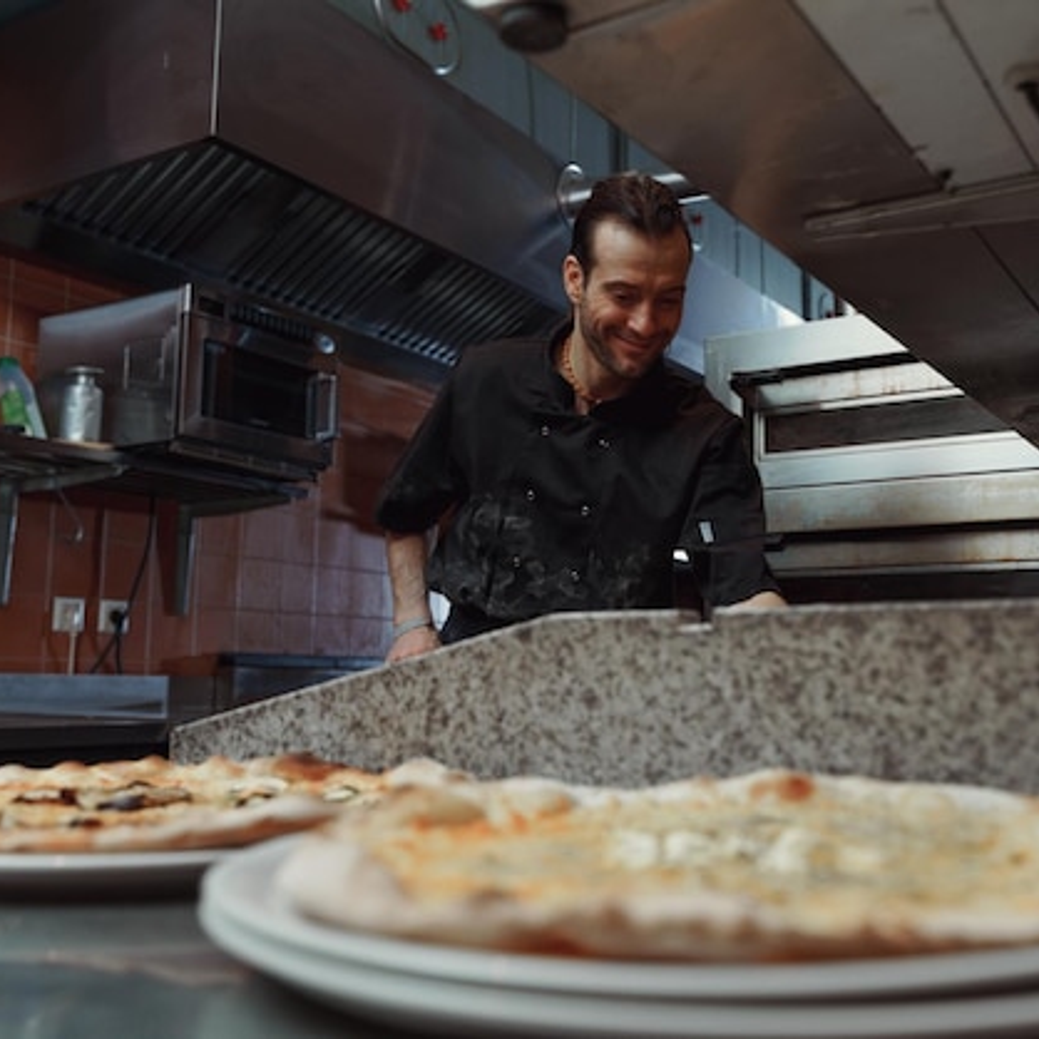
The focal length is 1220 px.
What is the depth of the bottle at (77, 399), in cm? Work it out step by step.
Edge pixels: (84, 365), (78, 443)
True size: about 21.2 cm
Apparent size = sqrt((84 - 78)^2 + (443 - 365)^2) = 78 px
Depth = focal length * true size / apparent size = 1220 * 21.2 / 78 = 331.6 cm
